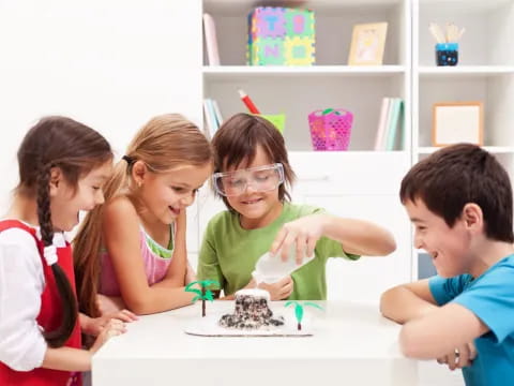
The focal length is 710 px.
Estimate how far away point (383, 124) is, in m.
2.887
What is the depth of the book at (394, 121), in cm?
287.7
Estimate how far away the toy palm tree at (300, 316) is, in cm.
115.8
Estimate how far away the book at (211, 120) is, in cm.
278.9
